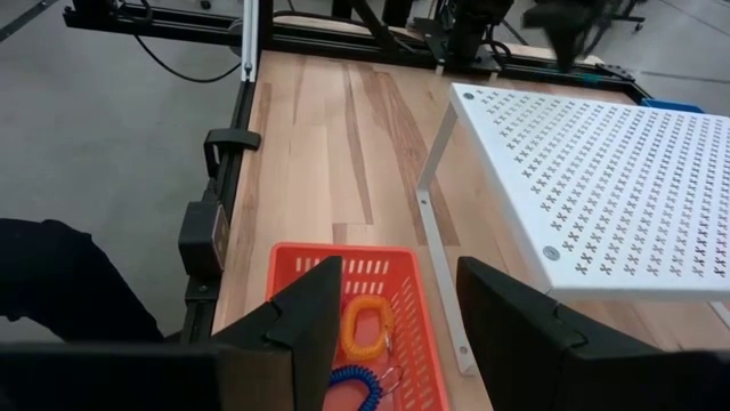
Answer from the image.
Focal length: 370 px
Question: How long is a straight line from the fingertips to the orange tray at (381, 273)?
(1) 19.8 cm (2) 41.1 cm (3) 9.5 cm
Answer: (1)

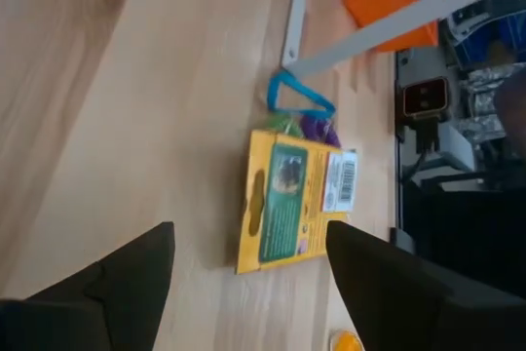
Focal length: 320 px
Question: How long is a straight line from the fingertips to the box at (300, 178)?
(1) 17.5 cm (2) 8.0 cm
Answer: (2)

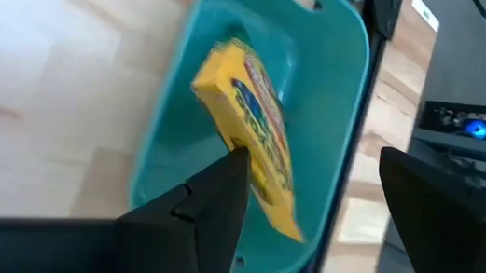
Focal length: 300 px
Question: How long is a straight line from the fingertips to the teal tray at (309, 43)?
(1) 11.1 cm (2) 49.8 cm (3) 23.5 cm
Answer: (1)

